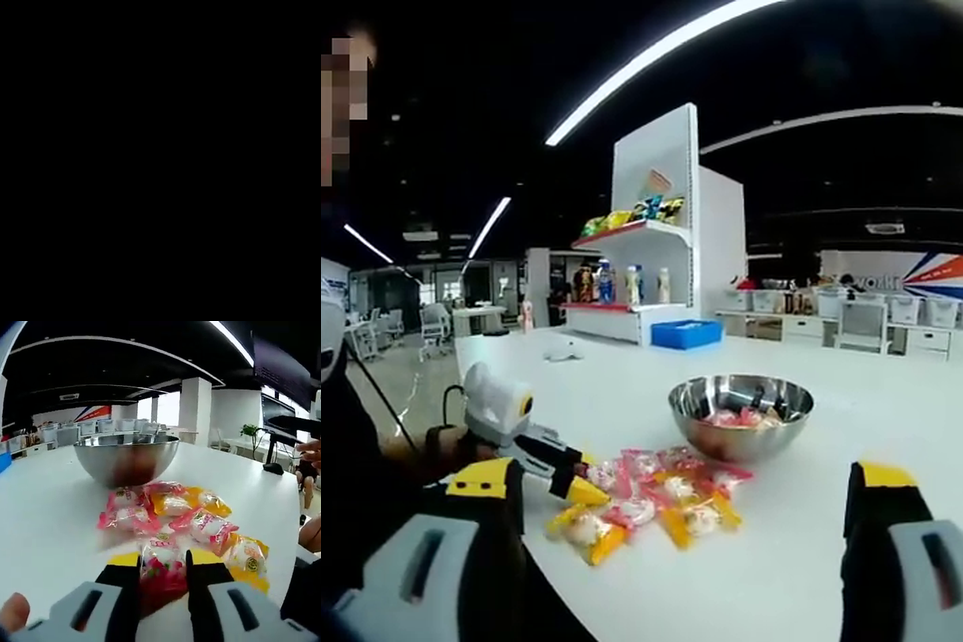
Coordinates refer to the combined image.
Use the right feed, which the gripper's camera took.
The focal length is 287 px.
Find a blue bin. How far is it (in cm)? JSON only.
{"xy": [685, 334], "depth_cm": 110.7}
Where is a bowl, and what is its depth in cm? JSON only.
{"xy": [740, 414], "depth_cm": 41.1}
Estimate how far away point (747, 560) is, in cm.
18.7
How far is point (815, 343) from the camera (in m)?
2.342
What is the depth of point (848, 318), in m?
2.112
